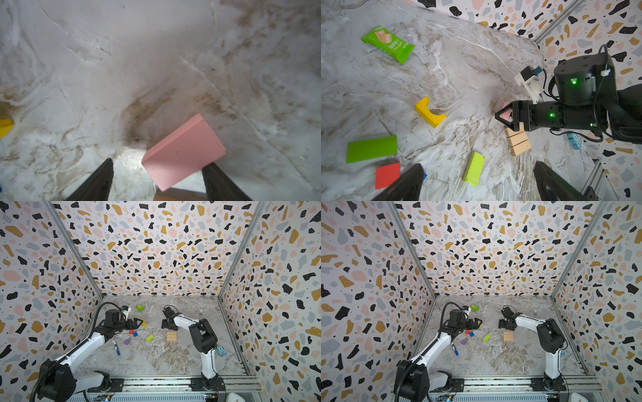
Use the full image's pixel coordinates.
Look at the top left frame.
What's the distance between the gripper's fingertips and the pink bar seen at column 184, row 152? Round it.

Approx. 1 inch.

